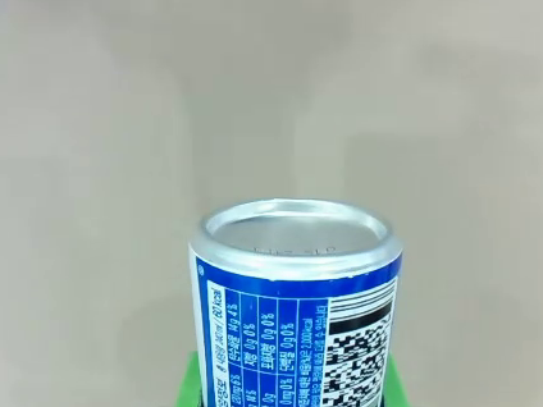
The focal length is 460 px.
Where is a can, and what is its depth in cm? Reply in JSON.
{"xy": [296, 274], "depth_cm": 9.1}
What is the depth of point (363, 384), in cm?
10.6
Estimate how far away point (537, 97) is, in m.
0.26
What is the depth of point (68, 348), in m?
0.27
